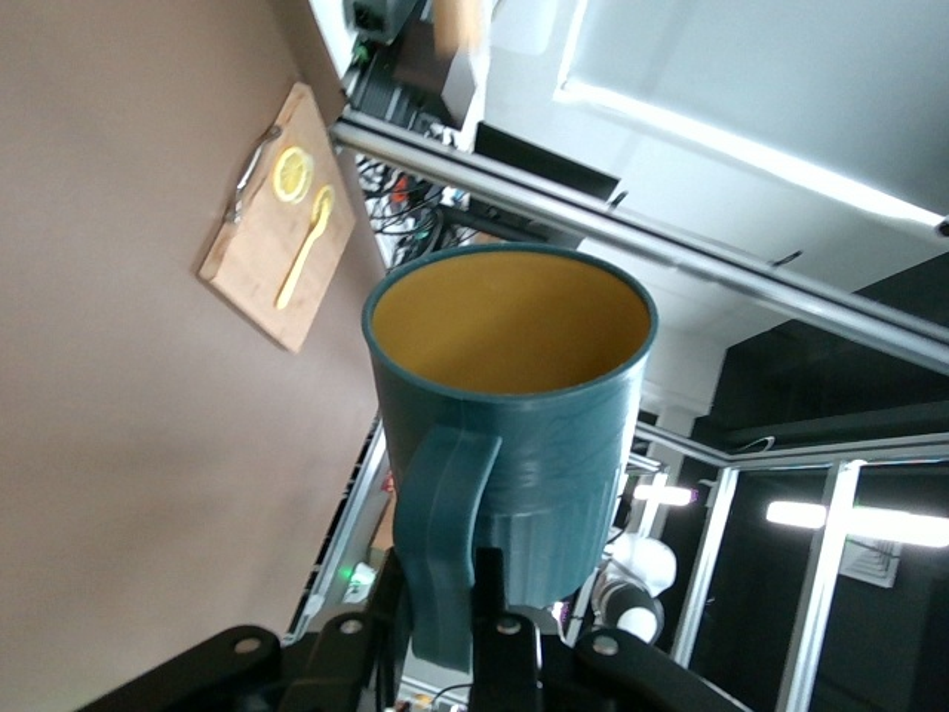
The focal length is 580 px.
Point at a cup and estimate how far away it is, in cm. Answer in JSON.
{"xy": [512, 408], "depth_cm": 12.7}
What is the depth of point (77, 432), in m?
0.475
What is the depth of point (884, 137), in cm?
272.9
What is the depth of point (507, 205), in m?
0.751
